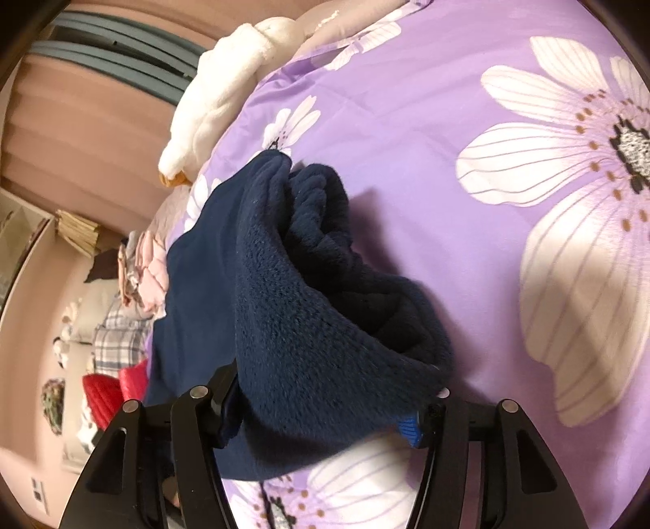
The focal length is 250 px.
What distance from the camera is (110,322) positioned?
0.904 metres

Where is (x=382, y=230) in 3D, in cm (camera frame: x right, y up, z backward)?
(3.4, 2.9, -14.3)

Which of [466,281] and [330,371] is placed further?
[466,281]

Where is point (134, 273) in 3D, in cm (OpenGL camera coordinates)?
(-63.1, 2.4, -66.0)

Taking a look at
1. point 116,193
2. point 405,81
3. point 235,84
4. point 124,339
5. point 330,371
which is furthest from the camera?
point 116,193

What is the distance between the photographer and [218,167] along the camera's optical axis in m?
0.503

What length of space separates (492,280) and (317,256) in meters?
0.076

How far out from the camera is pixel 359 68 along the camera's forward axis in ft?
0.828

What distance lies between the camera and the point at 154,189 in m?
1.217

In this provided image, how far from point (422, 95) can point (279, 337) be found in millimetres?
203

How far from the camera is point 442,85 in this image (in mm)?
136

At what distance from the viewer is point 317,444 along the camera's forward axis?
8.8 centimetres

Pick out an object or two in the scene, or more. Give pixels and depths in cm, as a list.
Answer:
- purple floral bedspread [447, 122]: 12.7 cm
- white blanket [211, 102]: 43.0 cm
- navy fleece garment [309, 309]: 8.0 cm

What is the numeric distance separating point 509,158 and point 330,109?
250mm

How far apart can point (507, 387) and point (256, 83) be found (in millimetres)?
631

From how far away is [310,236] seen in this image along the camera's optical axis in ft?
0.349

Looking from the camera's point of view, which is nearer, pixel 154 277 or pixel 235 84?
pixel 235 84

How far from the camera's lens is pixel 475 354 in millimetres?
86
